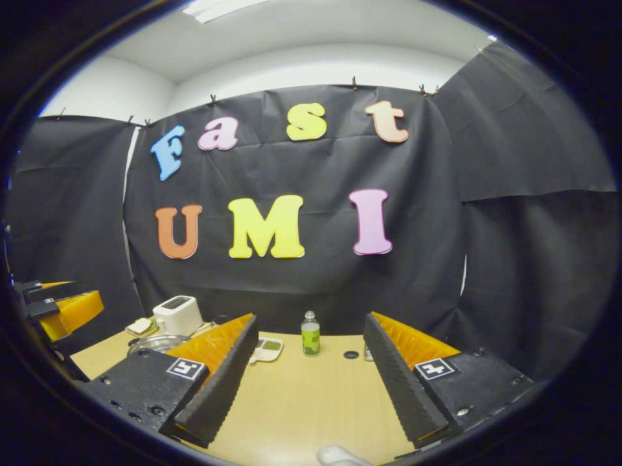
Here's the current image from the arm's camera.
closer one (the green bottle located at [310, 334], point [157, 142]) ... green bottle located at [310, 334]
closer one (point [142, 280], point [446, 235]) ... point [446, 235]
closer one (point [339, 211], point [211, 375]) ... point [211, 375]
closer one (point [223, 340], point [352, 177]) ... point [223, 340]
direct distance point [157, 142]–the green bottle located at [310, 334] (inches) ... 59
